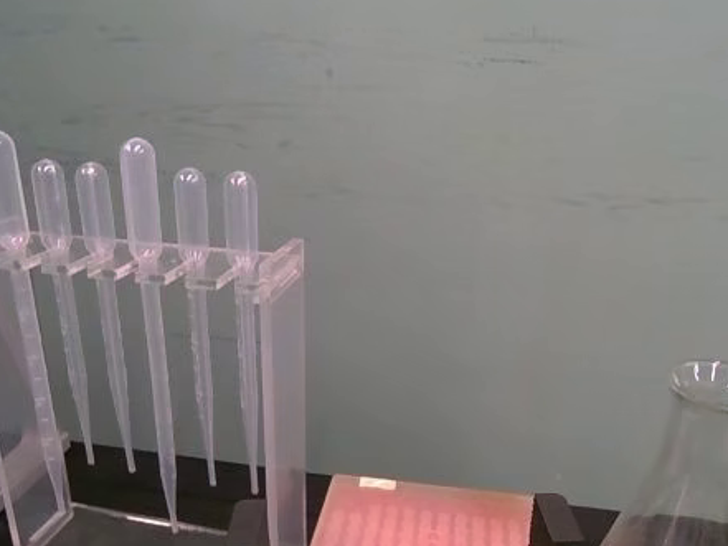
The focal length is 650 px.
Along the camera's viewing axis, pixel (309, 225) is 69 cm out.
The camera sees pixel (510, 258) at a depth of 67 cm.
The z-distance from the camera to pixel (157, 338) is 30 cm.
The estimated distance from pixel (157, 338) to pixel (550, 17) is 47 cm.
Of the pair pixel (468, 365) and pixel (96, 490), the one farther out is pixel (468, 365).
distance from pixel (510, 258) to pixel (309, 225) is roughly 21 cm
Pixel (514, 274) lies at roughly 67 cm from the camera.
